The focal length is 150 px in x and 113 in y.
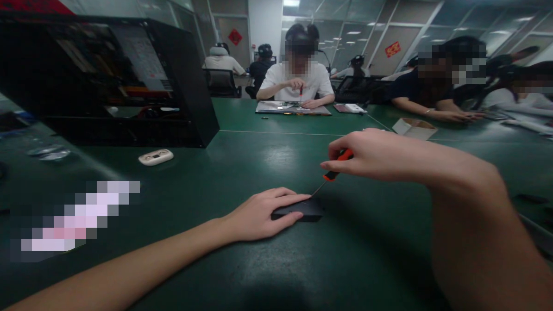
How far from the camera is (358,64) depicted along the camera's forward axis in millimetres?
2135

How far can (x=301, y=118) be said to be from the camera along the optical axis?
30.20 inches

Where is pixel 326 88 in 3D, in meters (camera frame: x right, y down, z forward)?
(0.361, -0.644, 1.046)

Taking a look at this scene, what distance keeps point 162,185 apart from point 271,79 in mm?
1046

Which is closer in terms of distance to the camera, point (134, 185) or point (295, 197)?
point (295, 197)

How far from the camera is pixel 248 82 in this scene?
2.407 m

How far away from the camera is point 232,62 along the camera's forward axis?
2.175 meters

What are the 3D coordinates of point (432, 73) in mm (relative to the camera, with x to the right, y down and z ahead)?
(971, -684, 901)

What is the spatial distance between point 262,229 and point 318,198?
0.401 feet

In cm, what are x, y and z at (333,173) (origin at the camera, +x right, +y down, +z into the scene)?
(8.9, 3.7, 22.9)

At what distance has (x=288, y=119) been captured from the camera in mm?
751

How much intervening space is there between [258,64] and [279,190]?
104.00 inches

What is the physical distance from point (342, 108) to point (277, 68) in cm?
59.6

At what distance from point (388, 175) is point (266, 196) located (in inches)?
7.39

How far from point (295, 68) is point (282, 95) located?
239 millimetres

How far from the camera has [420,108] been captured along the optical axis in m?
0.898

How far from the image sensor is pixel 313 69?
0.994m

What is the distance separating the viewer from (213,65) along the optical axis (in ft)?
6.802

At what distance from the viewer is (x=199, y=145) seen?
0.489m
